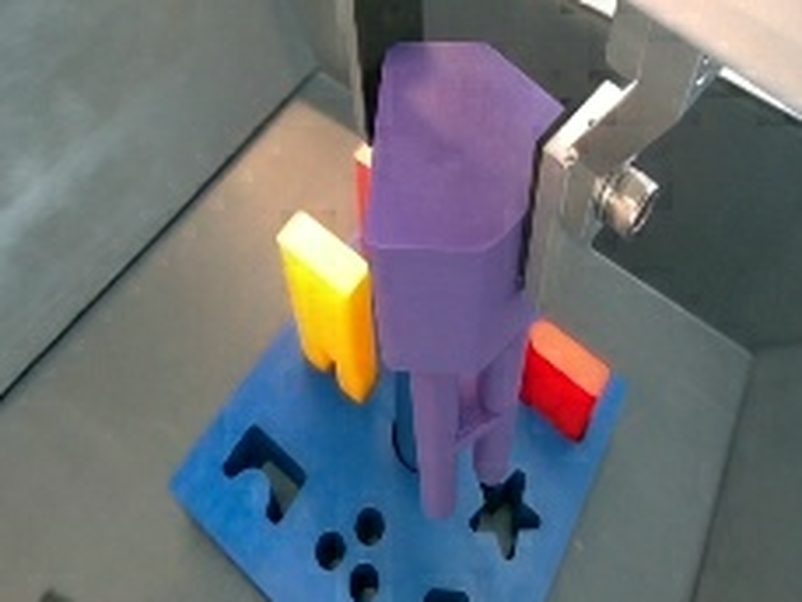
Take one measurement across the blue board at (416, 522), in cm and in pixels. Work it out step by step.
True span ≈ 23.8 cm
Endpoints: (201, 437), (550, 576)
Apparent span = √((550 − 201)² + (576 − 437)²) = 376 px
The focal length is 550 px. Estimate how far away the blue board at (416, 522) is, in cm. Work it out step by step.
Depth = focal length × true span / apparent span = 550 × 23.8 / 376 = 34.8 cm
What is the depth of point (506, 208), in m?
0.118
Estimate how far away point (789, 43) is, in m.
0.063
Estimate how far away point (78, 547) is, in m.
0.379
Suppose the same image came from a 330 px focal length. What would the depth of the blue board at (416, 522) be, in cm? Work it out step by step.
Depth = focal length × true span / apparent span = 330 × 23.8 / 376 = 20.9 cm
